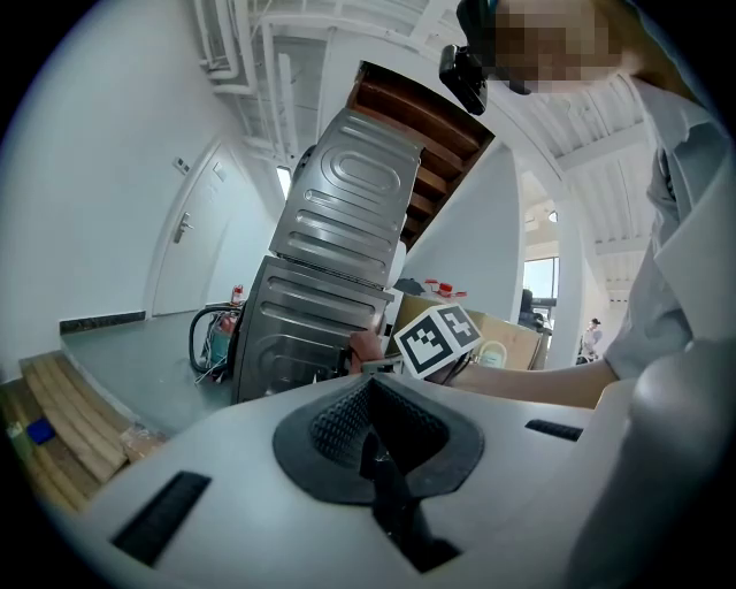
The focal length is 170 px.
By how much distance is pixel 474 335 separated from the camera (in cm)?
19.2

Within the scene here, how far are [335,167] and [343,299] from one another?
0.55 meters

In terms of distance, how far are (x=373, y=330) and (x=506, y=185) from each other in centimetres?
152.1

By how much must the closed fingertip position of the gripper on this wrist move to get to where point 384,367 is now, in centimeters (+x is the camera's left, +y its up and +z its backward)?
(-1.6, -6.7, -14.1)

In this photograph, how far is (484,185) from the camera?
1.29 meters

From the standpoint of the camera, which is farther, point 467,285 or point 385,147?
point 467,285

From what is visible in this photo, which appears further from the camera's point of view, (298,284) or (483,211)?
(483,211)

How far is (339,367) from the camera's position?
31.3 centimetres

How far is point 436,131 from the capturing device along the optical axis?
3.834 feet

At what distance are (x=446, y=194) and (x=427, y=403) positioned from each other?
200.5 cm

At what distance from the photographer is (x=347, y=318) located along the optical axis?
65.1 cm

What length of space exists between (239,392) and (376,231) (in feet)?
2.80

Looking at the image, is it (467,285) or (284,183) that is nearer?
(467,285)

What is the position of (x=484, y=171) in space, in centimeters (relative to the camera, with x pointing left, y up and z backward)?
(-112.6, 113.2, -131.2)

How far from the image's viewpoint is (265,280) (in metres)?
0.57

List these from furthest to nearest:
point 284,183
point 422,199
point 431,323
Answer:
point 284,183
point 422,199
point 431,323

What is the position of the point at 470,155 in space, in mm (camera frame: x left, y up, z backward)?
(-986, 1280, -1288)

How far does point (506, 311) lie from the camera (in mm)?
904

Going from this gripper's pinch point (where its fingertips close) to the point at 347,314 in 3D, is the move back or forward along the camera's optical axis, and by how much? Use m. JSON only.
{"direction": "forward", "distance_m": 0.541}

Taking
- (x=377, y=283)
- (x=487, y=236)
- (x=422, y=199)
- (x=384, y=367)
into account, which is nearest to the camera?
(x=384, y=367)

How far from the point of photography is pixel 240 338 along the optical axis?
0.55 m

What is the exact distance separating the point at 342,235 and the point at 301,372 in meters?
0.55

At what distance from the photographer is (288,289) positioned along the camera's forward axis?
59.2 cm

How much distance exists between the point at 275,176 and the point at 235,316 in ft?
9.03

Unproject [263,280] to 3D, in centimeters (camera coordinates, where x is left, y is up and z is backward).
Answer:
(37.5, 3.0, -56.8)

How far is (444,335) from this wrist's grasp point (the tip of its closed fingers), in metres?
0.10

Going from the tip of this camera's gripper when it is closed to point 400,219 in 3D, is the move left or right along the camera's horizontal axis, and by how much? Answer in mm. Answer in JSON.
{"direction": "right", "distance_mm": 131}
